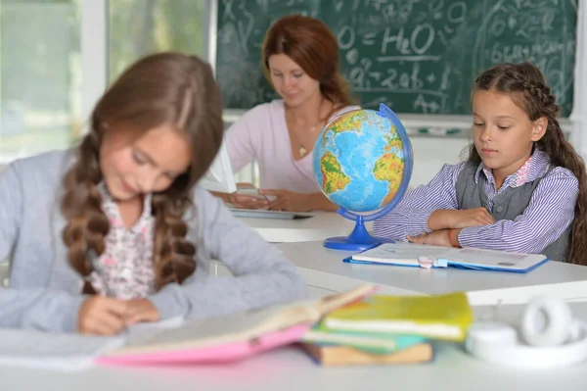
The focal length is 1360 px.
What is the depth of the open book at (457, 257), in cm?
260.1
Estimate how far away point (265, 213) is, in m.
3.20
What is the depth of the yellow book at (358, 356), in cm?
186.2
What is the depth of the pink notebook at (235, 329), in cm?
180.5
